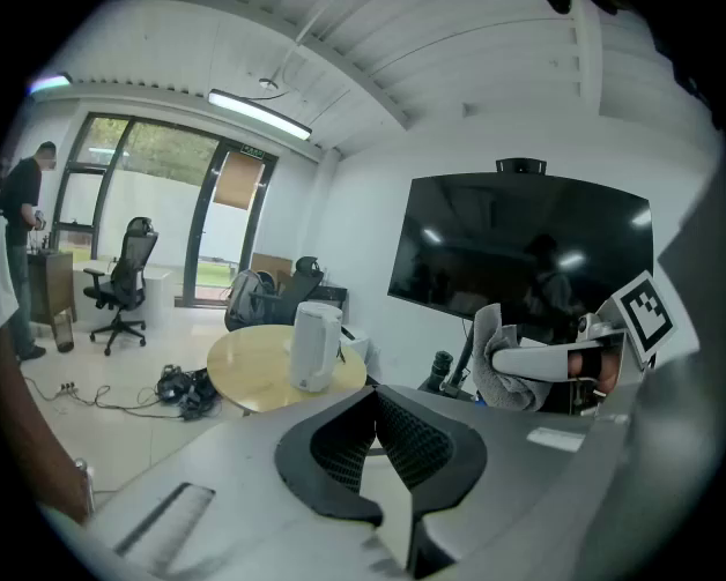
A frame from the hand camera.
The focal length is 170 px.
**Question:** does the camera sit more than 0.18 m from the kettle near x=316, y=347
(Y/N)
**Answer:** Y

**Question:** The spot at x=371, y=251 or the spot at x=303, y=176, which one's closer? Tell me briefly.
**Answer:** the spot at x=371, y=251

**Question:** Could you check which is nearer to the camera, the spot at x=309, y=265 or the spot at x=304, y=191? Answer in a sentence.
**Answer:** The spot at x=309, y=265 is closer to the camera.

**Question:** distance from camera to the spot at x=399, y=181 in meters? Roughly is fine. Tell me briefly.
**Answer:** Looks like 1.5 m.

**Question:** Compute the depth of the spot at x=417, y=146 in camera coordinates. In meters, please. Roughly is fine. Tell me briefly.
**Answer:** Depth: 1.4 m.

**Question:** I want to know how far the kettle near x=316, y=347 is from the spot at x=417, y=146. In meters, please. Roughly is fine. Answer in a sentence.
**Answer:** I get 2.0 m.

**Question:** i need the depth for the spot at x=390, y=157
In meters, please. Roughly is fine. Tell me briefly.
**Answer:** 1.6 m or so.

